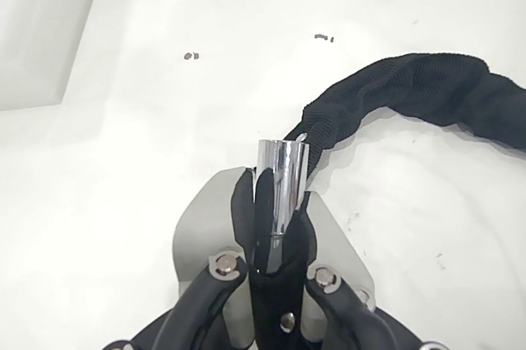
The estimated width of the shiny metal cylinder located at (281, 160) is 16 mm.
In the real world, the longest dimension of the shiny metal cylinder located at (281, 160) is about 49 mm.
